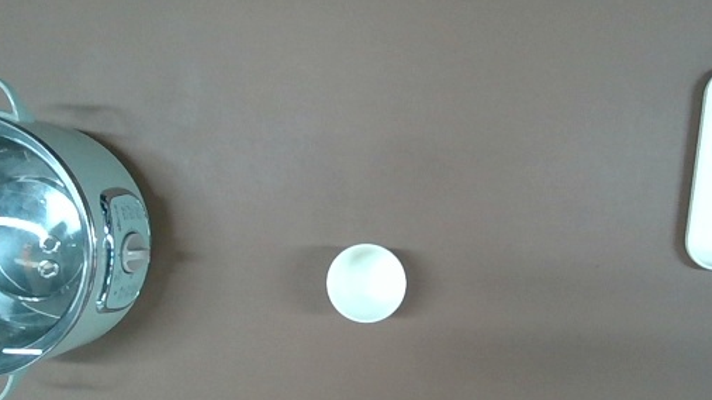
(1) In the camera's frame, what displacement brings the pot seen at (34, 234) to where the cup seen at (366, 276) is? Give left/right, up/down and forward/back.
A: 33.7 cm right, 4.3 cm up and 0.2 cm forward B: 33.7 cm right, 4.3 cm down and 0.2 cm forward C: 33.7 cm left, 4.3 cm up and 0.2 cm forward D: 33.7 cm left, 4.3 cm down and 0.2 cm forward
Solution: B
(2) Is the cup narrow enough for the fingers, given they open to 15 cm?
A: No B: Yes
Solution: B
